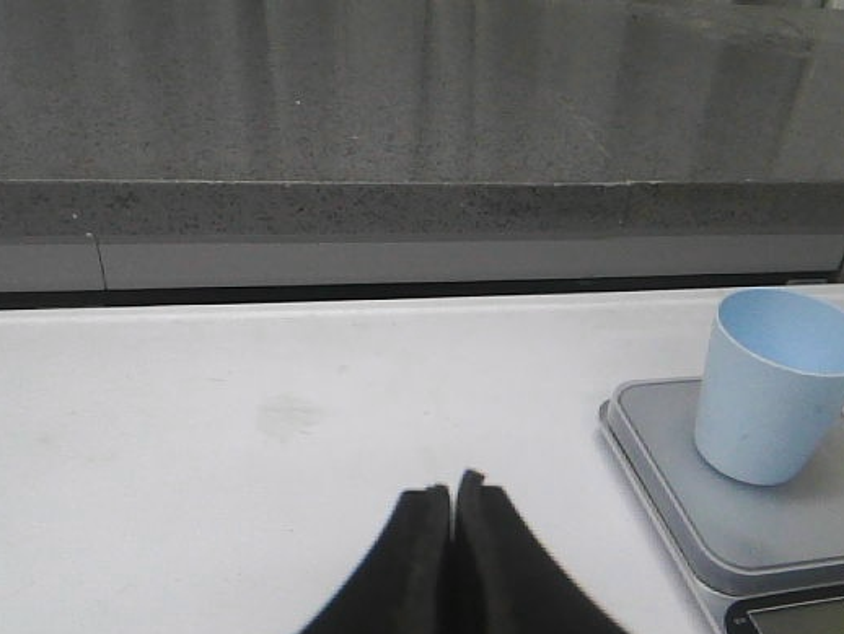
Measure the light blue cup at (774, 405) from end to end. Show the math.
Real size ≈ 10.0 cm
Edges: (751, 483), (807, 295)
Size in the image = √((807 − 751)² + (483 − 295)²) = 196 px
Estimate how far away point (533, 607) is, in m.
0.083
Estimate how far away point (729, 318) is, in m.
0.405
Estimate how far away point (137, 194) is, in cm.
52.0
